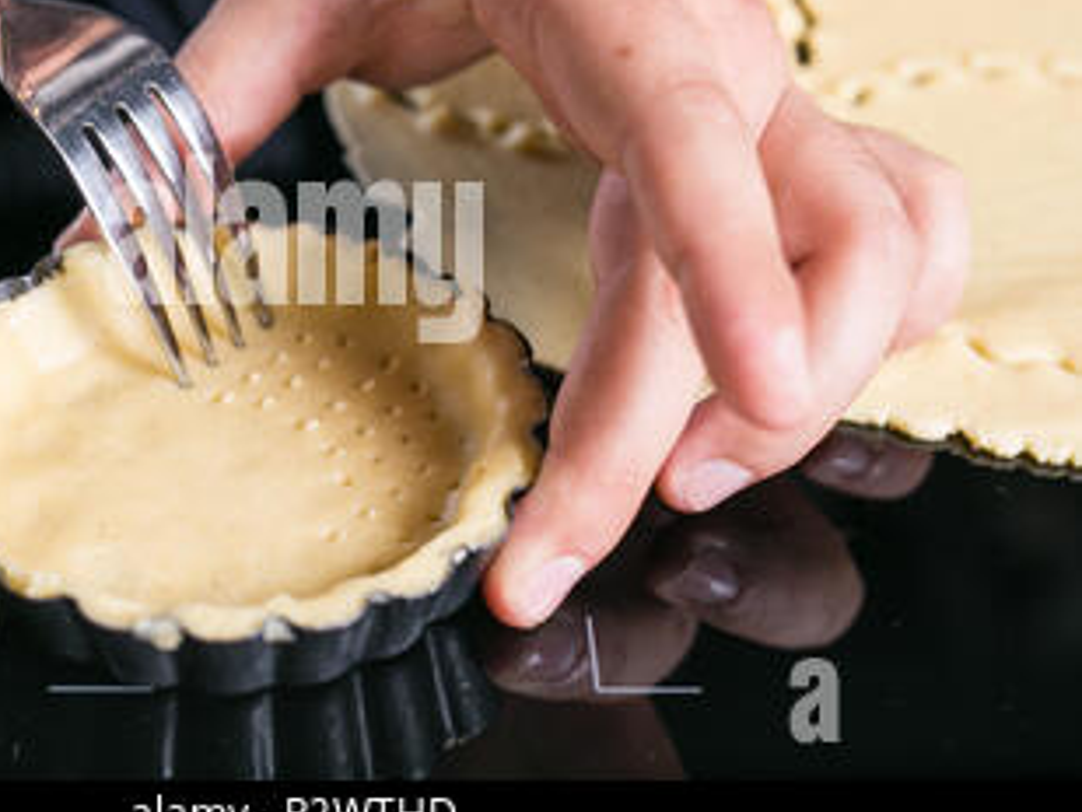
Operator: What's the camera's distance to the metal fork tine at pixel (120, 236)? Report lengths in centimeters. Format: JSON
Robot: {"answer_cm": 46.7}
Operator: How far is the raw pastry dough at pixel (222, 453) from me, looking through this camera? Report lengths in centimeters. Format: JSON
Robot: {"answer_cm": 46.4}
Operator: Checking: how far is the metal fork tine at pixel (120, 236) from the raw pastry dough at pixel (222, 453)? Report lengths in centimeters. Format: JSON
Robot: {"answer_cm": 3.8}
Operator: How far off is the surface at (106, 117) from the surface at (281, 330)? Report lengths in centimeters. Format: JSON
Robot: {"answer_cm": 4.8}
Operator: Work out how far the surface at (677, 138) is from the surface at (905, 691). Report lengths in centimeters. Format: JSON
Robot: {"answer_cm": 9.3}
